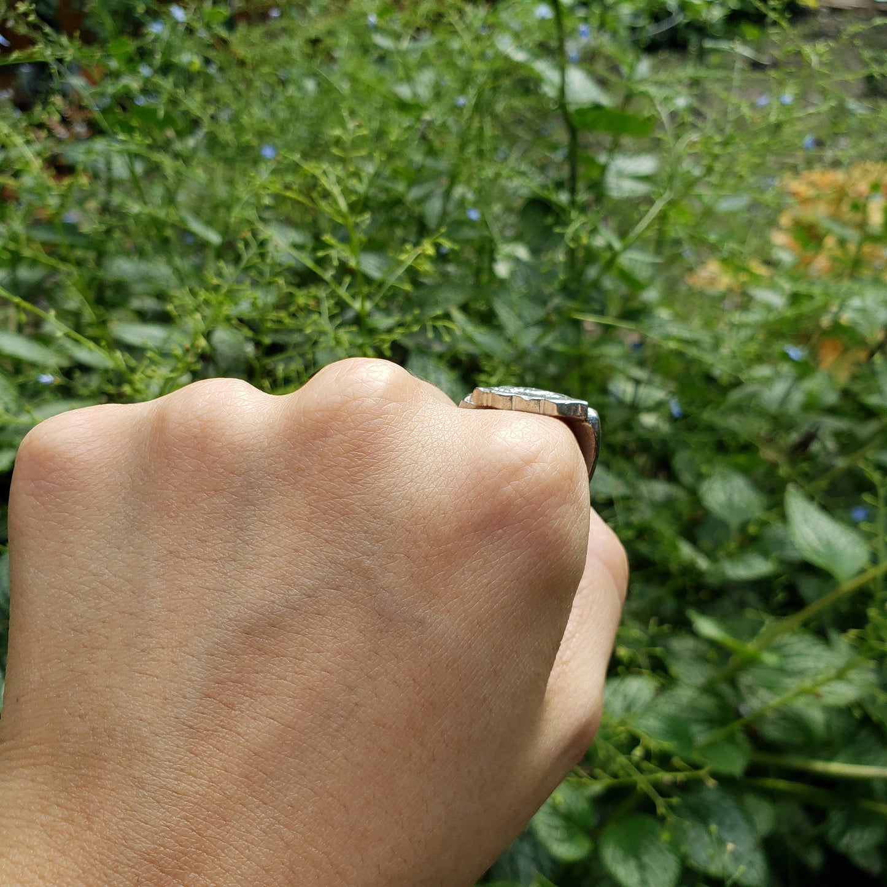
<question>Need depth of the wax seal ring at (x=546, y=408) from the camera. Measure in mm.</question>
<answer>158 millimetres</answer>
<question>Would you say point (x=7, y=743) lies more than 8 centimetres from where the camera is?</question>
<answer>yes</answer>
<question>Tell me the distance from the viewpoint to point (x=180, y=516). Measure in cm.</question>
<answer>14.8 centimetres</answer>
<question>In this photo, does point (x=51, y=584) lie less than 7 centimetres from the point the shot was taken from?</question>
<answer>no</answer>
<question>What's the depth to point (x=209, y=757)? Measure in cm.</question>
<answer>13.9 centimetres</answer>
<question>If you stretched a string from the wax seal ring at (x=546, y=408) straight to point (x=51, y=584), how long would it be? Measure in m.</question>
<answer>0.075 metres</answer>
